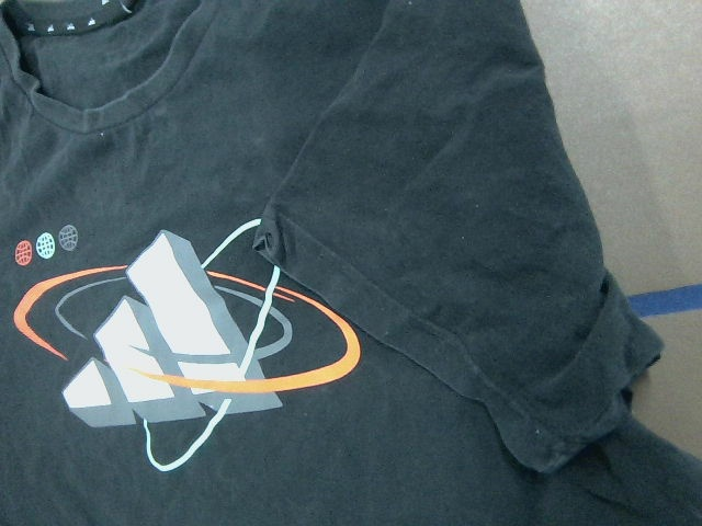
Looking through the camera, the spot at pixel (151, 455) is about 0.309 metres away.
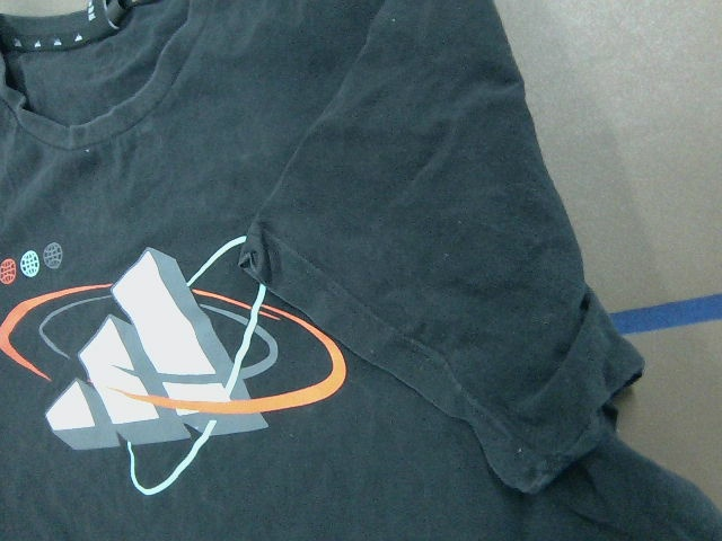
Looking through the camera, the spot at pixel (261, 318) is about 0.282 metres away.
